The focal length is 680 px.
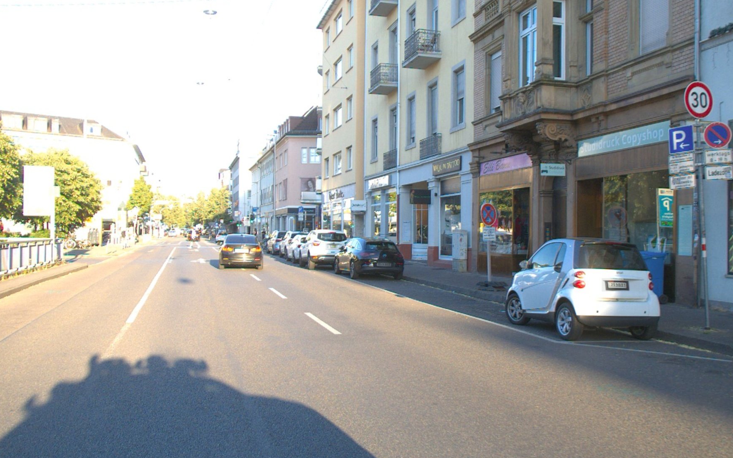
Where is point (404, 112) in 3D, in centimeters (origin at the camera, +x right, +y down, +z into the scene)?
(188, -542, 3301)

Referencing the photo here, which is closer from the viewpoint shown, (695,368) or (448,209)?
(695,368)

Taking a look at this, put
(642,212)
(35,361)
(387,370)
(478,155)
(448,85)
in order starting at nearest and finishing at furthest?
(387,370)
(35,361)
(642,212)
(478,155)
(448,85)

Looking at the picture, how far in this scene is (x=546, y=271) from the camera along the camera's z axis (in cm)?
1145

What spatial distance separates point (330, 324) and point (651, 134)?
8.70 metres

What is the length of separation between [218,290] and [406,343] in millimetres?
9629

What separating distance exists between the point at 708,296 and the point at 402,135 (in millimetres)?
21296

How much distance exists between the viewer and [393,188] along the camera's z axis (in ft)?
116

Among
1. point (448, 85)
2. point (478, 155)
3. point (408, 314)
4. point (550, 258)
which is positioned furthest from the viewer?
point (448, 85)

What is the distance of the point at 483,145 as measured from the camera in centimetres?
2364

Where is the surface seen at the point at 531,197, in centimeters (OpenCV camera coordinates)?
(500, -92, 2038)

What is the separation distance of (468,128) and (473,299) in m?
9.64

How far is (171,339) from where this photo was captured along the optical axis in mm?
9980

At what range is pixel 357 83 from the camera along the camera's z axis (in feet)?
140

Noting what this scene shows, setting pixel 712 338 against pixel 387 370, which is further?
pixel 712 338

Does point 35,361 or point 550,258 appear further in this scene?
point 550,258

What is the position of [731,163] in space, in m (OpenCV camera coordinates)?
(6.56, -1.12, 12.03)

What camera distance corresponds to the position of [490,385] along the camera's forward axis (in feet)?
23.1

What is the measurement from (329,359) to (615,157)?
1083cm

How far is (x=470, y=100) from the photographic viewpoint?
2519 cm

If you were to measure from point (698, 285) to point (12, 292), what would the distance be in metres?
16.2

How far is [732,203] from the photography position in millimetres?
12807

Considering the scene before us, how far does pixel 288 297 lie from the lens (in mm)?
16516
